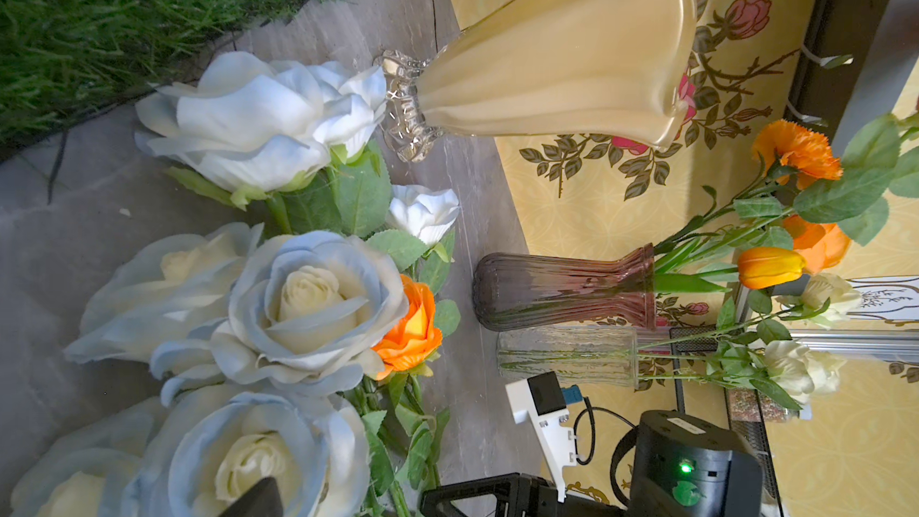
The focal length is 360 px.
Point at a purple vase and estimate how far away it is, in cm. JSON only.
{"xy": [528, 291], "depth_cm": 46.3}
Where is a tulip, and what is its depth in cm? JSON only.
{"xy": [768, 266], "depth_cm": 31.4}
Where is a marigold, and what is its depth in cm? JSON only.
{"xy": [801, 147], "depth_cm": 30.0}
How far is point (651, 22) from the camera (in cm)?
20.7
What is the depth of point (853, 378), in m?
0.720
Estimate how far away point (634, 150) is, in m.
0.582
